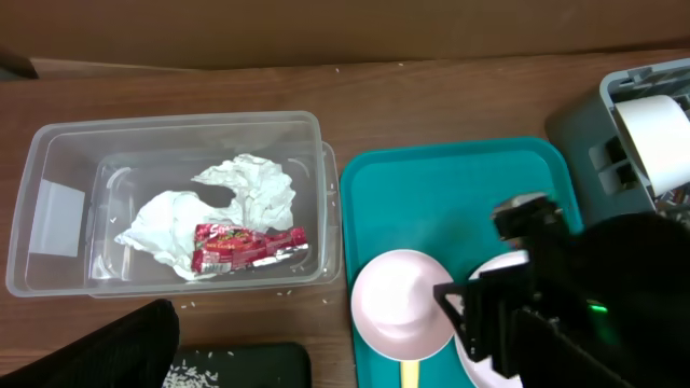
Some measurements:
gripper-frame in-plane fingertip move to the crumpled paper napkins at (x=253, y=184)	left by 0.122 meters, down by 0.117 meters
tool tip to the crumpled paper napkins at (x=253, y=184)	0.383 meters
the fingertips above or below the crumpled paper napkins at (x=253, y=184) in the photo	below
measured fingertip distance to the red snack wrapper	0.347 meters
